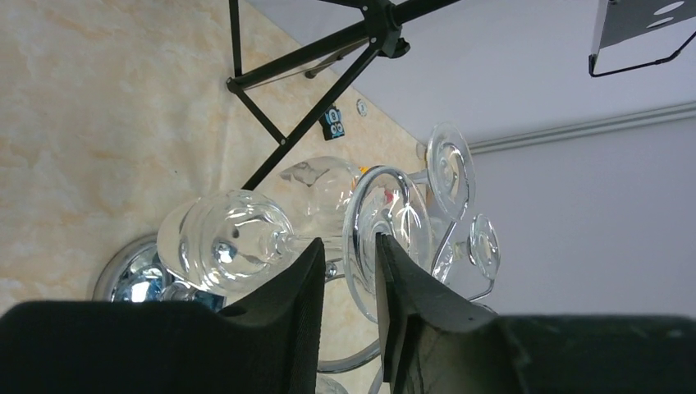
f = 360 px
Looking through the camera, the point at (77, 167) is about 35.0 centimeters away.
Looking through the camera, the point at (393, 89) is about 81.1 centimeters away.
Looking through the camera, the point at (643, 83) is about 75.7 centimeters away.
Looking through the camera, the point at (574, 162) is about 94.6 centimeters away.
